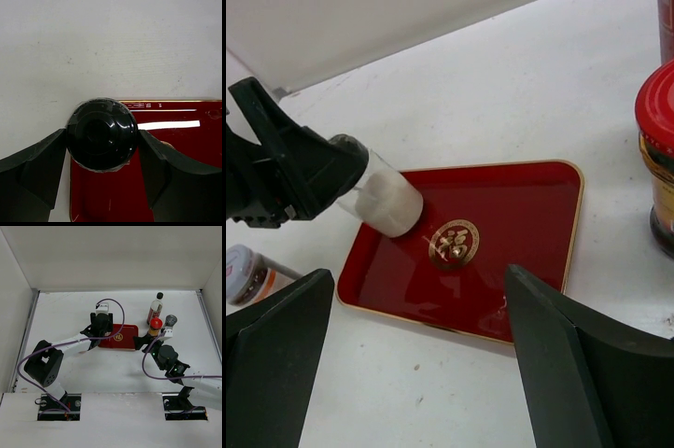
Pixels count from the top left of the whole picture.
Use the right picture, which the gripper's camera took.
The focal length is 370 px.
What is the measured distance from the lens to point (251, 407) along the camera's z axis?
3.13 inches

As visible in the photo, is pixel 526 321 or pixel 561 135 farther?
pixel 561 135

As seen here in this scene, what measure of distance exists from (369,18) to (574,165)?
19.73 inches

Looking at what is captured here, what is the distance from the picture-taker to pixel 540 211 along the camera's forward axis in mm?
335

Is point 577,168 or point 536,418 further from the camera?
point 577,168

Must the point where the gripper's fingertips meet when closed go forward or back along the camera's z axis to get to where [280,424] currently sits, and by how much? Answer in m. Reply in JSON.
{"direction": "back", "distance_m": 0.054}

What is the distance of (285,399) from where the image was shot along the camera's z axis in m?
0.098

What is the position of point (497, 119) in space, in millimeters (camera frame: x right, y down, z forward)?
(54, -119, 426)

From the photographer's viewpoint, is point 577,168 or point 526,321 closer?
point 526,321

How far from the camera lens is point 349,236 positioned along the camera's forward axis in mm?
450

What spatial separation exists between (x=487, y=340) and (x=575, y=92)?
0.268 m

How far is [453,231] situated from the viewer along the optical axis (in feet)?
1.220

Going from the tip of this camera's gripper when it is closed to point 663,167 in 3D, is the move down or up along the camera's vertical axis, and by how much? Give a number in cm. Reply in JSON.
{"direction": "up", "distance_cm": 4.8}

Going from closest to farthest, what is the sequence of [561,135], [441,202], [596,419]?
[596,419]
[561,135]
[441,202]

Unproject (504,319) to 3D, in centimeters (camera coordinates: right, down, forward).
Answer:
(4.4, 7.8, 30.1)

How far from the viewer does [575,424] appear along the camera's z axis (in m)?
0.080

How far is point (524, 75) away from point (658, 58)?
139 millimetres

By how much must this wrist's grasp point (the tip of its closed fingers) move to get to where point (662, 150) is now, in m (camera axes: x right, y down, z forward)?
(0.111, -0.054, 0.025)

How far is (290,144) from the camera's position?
253 millimetres

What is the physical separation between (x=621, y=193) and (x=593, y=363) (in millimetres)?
270

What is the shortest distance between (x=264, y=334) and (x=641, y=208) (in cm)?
29.0

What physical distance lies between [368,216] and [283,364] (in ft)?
0.936

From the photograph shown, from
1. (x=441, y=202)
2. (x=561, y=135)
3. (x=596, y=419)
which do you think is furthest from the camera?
(x=441, y=202)

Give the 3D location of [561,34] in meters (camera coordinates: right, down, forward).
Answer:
(0.133, -0.228, 0.446)

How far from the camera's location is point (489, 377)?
28.5 cm

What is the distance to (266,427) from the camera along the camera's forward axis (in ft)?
0.284

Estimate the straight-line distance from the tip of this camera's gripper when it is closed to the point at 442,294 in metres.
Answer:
0.199
